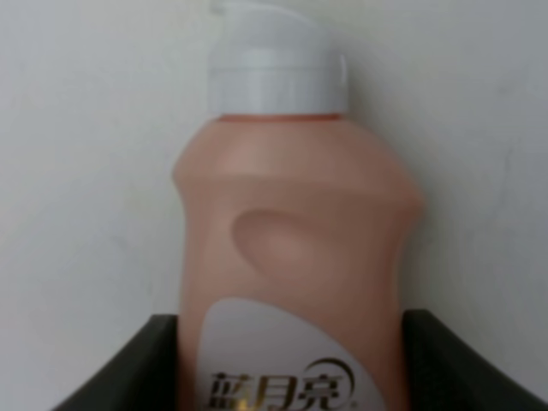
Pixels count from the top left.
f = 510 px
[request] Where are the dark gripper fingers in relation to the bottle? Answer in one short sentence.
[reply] The dark gripper fingers are next to the bottle, one on each side of its lower part.
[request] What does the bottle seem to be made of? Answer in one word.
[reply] Plastic
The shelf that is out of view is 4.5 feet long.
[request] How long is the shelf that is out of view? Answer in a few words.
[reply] 4.5 feet
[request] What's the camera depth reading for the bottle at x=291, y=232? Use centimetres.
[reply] 10
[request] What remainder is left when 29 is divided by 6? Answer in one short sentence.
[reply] The remainder is 5.
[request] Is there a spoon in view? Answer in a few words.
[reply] No, there isn't.
